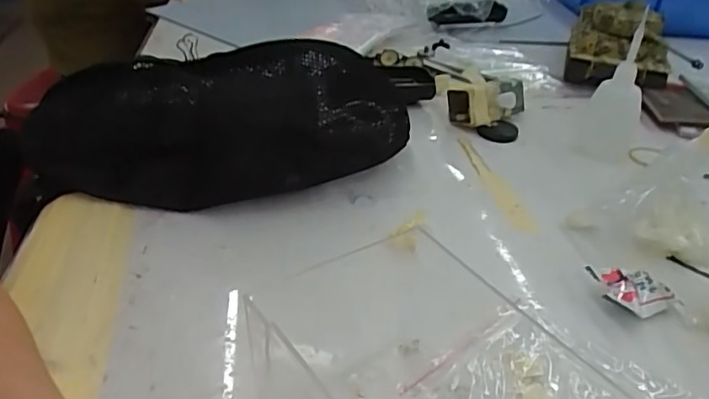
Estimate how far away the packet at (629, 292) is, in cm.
32.6
